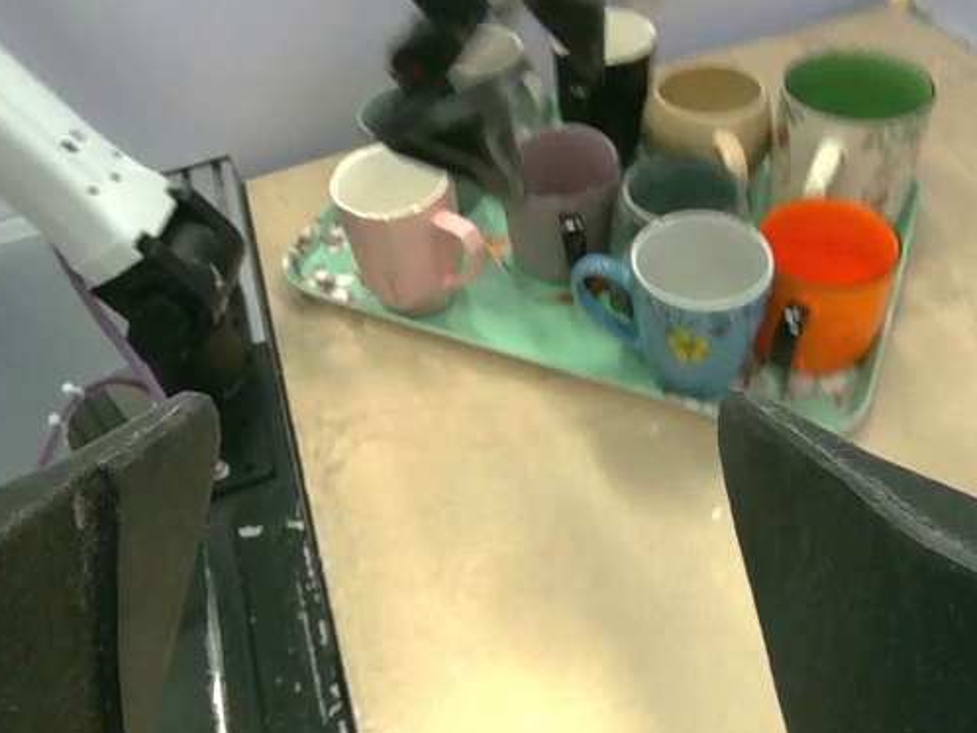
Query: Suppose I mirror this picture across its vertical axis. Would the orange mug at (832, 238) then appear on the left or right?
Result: left
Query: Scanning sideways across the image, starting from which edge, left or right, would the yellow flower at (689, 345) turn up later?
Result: left
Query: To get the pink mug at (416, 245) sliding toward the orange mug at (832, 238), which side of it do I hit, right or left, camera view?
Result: left
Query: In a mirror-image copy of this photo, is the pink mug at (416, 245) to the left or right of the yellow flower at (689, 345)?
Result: right
